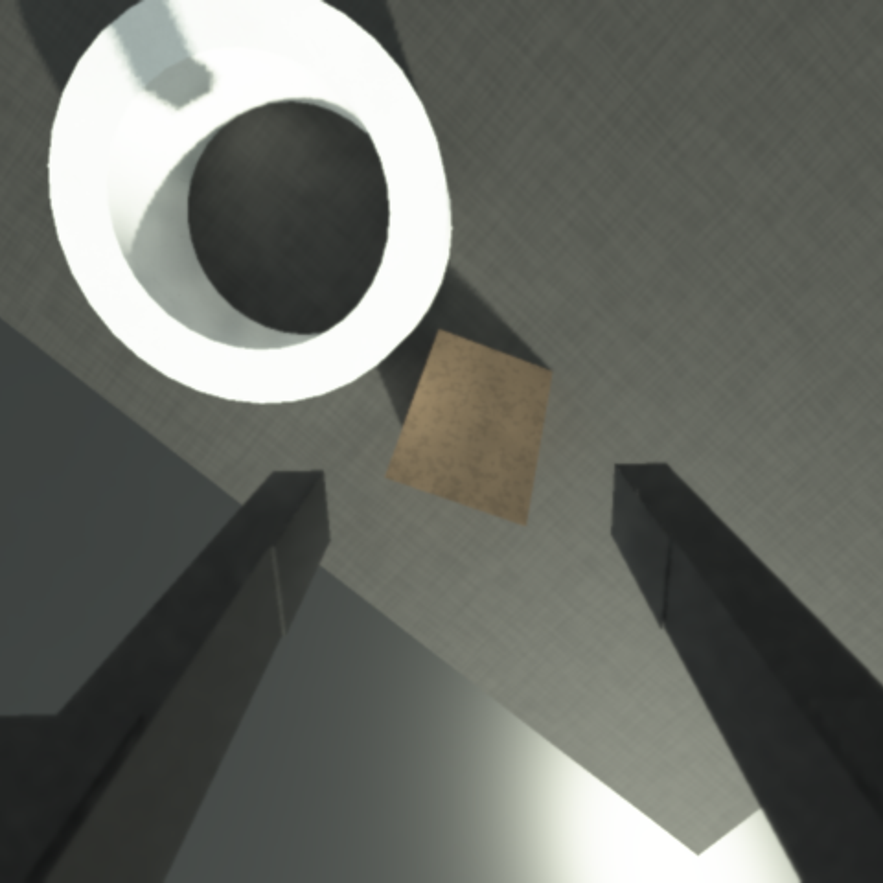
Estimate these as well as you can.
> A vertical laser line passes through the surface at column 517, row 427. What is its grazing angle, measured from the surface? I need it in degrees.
36°
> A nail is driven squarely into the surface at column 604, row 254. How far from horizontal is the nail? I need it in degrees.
90°
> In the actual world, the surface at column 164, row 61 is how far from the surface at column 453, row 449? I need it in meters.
0.128 meters
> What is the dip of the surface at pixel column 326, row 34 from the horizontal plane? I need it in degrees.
0°
